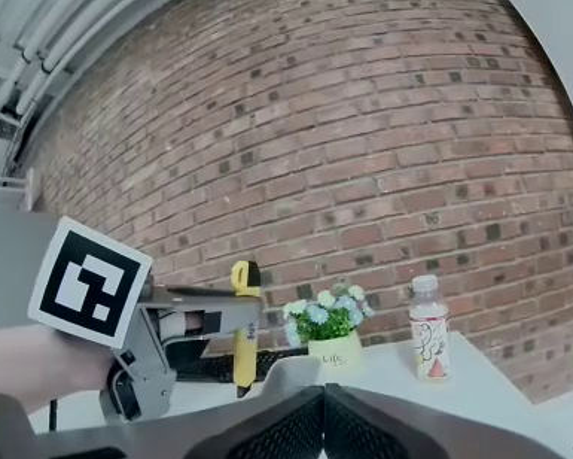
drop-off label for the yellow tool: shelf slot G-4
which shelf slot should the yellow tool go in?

it should go in shelf slot G-4.

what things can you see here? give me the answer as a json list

["brick wall", "potted flowers", "plastic bottle", "yellow and black tool", "gripper", "black and white marker tag", "white table", "pipes"]

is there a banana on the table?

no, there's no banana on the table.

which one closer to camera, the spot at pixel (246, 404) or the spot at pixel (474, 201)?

spot at pixel (246, 404)

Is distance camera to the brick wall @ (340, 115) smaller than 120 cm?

yes

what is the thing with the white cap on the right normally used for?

it's a bottle, normally used for holding a drink.

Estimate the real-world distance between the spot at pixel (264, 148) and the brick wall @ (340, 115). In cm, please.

22.9

